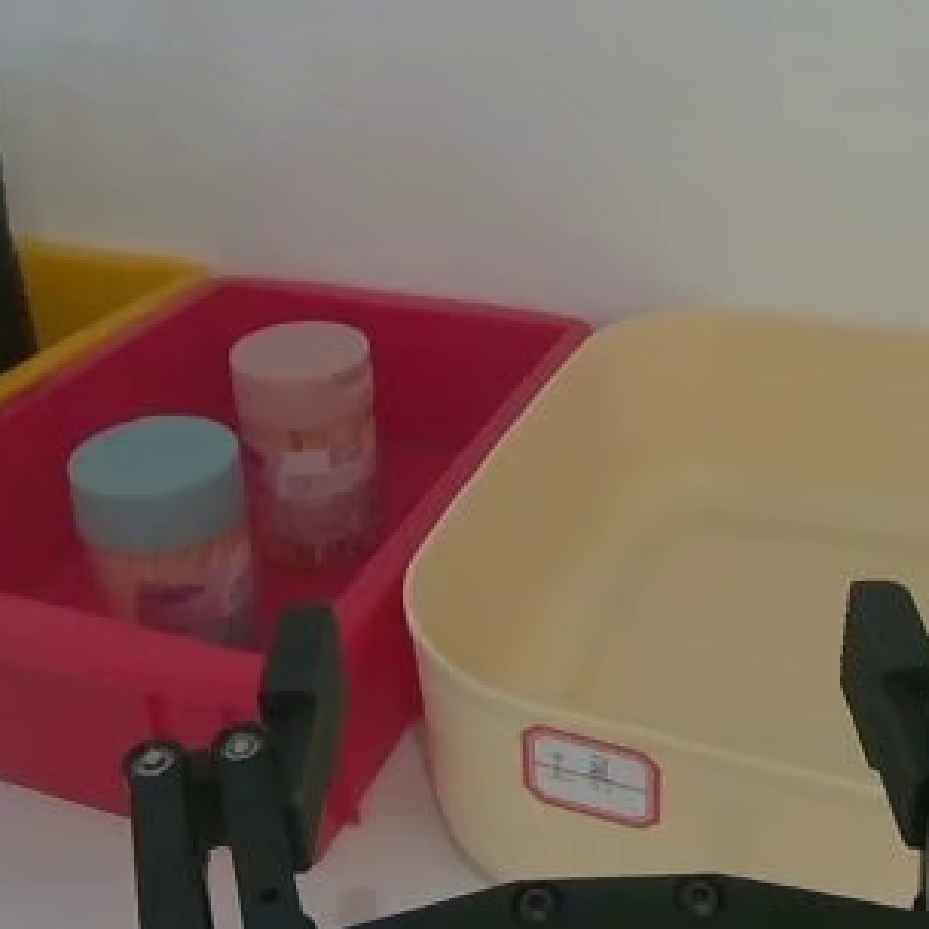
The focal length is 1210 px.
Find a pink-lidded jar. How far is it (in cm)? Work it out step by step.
Pixel: (307, 417)
Endpoints: (296, 322), (323, 568)
Size in the image = √((323 - 296)² + (568 - 322)²) = 247 px
Actual size ≈ 9.0 cm
Depth = focal length · actual size / size in the image = 1210 · 9.0 / 247 = 44.1 cm
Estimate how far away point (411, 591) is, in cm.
30.0
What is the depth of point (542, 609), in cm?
41.2
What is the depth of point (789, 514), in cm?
47.6
